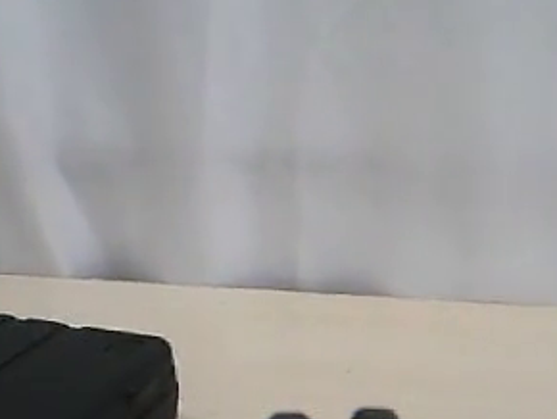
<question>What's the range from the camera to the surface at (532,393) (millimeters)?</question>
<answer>605 mm.</answer>
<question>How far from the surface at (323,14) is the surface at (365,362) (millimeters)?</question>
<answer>253 mm.</answer>
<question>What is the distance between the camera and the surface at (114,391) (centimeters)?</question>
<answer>50.1 cm.</answer>
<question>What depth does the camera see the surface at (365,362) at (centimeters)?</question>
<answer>65.3 cm.</answer>
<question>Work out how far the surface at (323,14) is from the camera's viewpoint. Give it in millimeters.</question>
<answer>695 mm.</answer>
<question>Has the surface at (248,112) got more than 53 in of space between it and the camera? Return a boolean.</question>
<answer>False</answer>
